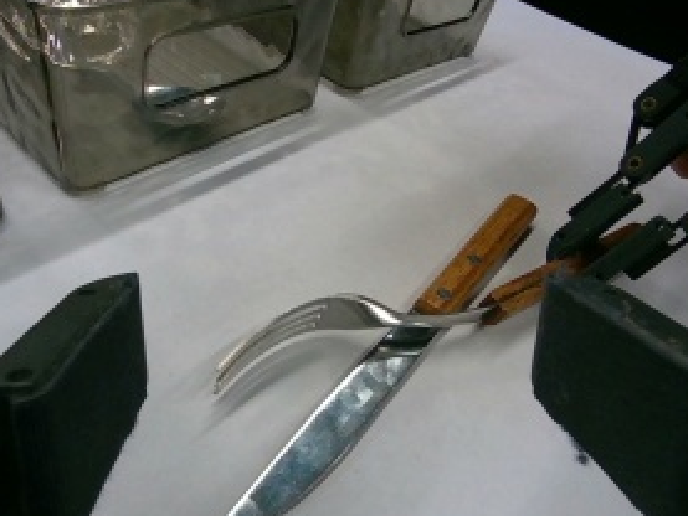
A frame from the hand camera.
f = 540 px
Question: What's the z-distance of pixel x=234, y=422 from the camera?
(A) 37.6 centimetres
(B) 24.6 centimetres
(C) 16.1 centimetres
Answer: C

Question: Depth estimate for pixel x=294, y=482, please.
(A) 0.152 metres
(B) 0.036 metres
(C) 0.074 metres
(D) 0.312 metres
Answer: A

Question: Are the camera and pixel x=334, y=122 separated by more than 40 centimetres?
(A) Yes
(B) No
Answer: B

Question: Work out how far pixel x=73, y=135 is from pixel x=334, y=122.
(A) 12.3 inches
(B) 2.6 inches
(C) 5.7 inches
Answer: C

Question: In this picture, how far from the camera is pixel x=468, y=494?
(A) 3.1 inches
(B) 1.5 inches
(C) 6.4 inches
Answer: C

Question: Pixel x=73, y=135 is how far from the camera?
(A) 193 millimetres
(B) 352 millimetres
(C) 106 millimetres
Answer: A

